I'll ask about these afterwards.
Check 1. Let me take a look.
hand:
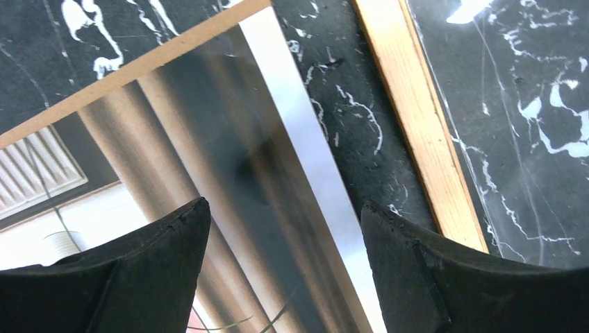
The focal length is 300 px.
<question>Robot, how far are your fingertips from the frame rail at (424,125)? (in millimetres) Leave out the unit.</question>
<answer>74</answer>
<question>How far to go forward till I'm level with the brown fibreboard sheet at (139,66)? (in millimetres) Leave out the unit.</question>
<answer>60</answer>
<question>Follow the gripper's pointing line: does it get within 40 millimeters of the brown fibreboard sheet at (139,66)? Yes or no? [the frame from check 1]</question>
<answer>No.</answer>
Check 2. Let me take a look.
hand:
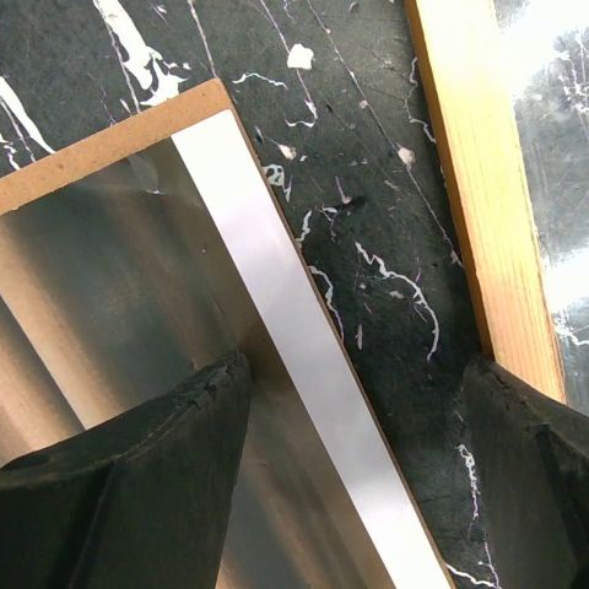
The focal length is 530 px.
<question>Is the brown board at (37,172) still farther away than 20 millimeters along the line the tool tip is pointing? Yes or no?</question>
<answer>Yes.</answer>
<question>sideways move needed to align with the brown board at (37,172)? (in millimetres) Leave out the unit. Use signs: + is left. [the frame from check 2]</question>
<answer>83</answer>
